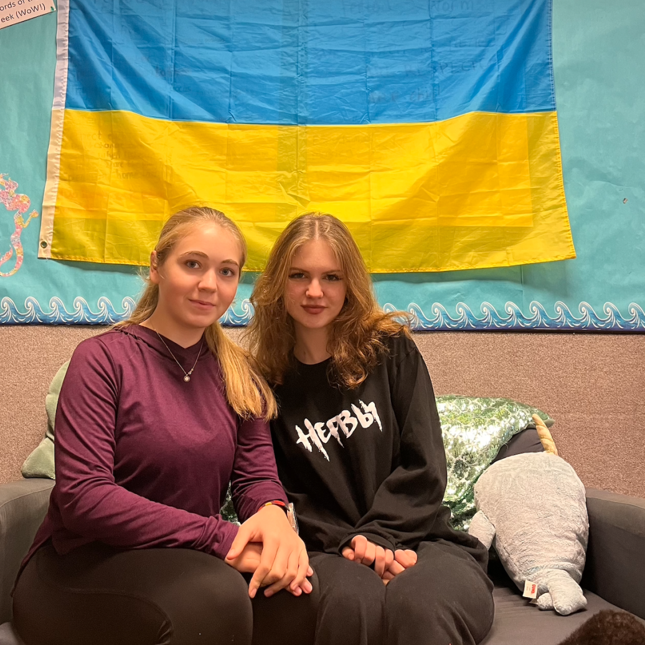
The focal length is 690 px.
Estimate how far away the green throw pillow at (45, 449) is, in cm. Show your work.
Endpoints: (68, 359), (53, 479)
Real span ≈ 30.0 cm
Apparent span = √((68 − 53)² + (479 − 359)²) = 121 px
Depth = focal length × real span / apparent span = 690 × 30.0 / 121 = 171.1 cm
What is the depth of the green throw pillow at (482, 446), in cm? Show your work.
Endpoints: (465, 396), (465, 531)
Real span ≈ 33.9 cm
Apparent span = 531 − 396 = 135 px
Depth = focal length × real span / apparent span = 690 × 33.9 / 135 = 173.3 cm
